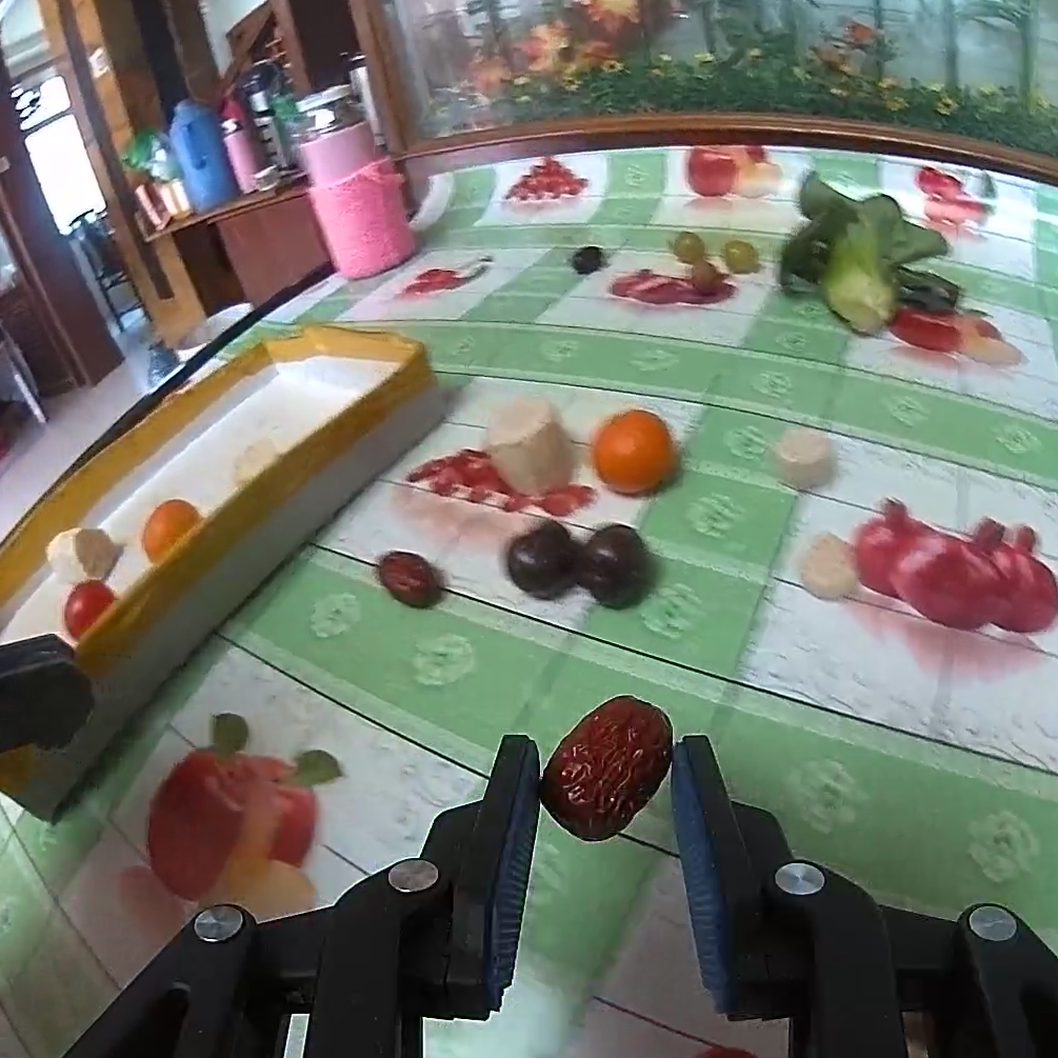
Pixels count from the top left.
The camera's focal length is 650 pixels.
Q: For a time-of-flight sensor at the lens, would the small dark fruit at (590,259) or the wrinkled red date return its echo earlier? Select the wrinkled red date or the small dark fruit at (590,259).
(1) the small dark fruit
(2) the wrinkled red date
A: 2
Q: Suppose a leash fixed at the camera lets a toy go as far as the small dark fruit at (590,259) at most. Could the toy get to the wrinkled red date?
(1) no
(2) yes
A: 2
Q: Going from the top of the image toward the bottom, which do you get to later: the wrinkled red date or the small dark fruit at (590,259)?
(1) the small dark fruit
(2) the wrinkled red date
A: 2
